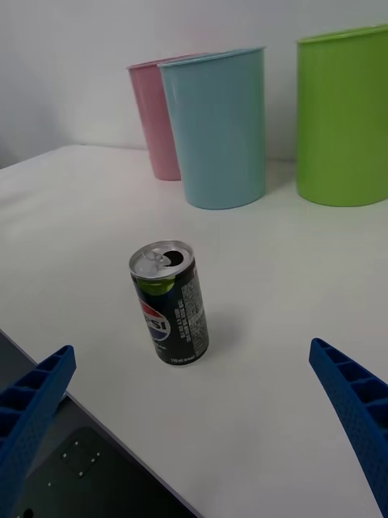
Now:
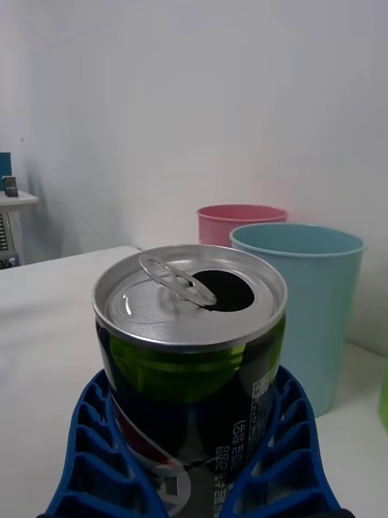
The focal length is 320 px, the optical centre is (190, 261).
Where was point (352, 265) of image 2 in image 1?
[256, 61]
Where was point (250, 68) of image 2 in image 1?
out of view
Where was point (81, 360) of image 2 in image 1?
[61, 218]
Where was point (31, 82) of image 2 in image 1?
out of view
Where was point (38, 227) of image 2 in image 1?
out of view
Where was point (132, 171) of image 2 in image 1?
[51, 58]
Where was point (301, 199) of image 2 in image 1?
[217, 39]
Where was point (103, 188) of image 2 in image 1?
[26, 90]
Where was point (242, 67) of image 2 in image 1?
out of view
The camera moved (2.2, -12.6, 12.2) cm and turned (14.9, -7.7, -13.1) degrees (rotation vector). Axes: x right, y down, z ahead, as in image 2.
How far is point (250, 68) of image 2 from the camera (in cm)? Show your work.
In image 1: out of view, so can't triangulate
Depth by eye ≈ 60.5 cm
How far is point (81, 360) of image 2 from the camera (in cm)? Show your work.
In image 1: (61, 218)
Lens distortion: small
Corrected for the turn = (61, 218) rotated by (-14.9, 7.7, 13.1) degrees = (113, 279)
Parallax in y = 279 - 360 = -81 px
Pixels from centre = 279 - 261 = 18 px
Depth = (focal length * move down - pixels from centre * move ahead) / parallax = (320 * (-12.6) - 18 * 12.2) / (-81) = (-4032 - 219.6) / (-81) = -4251.6 / (-81) = 52.5 cm
